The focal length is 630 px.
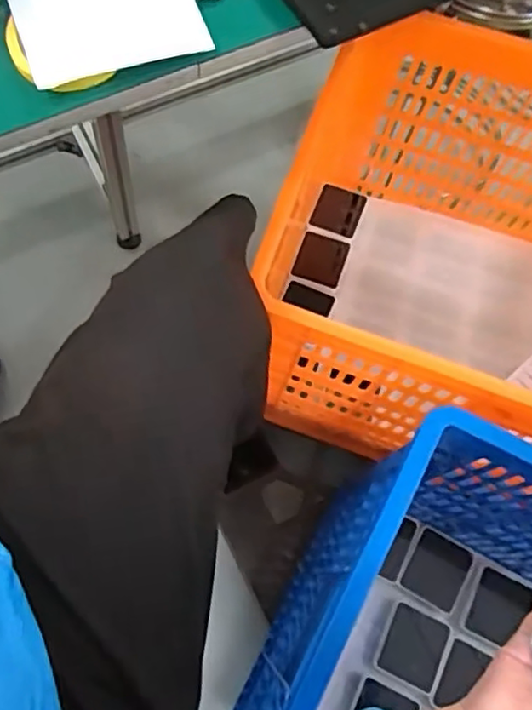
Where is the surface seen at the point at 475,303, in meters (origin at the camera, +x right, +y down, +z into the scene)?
(0.341, -0.087, 1.073)

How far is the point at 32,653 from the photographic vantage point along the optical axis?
379 mm

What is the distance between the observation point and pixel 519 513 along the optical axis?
750 mm

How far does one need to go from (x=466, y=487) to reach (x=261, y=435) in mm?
356

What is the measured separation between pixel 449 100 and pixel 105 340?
667mm

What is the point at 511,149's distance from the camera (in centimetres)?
95.3

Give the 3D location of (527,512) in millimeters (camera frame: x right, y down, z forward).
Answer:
(288, 174, 733)

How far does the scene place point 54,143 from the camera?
1.21 metres

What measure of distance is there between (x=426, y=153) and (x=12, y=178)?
31.40 inches

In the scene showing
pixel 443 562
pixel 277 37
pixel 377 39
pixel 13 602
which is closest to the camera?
pixel 13 602

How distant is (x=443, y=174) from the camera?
3.422 ft

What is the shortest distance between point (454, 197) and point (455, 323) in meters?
0.21

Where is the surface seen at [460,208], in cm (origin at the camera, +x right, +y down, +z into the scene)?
(32.4, -24.8, 109.2)

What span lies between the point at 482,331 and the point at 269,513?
454 mm

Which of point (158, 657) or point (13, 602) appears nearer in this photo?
point (13, 602)

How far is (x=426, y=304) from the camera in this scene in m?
1.07

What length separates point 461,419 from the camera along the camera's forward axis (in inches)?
24.20

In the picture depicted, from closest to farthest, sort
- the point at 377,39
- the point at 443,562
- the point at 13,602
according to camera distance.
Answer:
the point at 13,602
the point at 377,39
the point at 443,562

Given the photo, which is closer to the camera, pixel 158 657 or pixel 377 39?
pixel 158 657

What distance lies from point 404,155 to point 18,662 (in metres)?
0.91

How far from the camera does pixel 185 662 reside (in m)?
0.52

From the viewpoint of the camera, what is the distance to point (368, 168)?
3.514ft
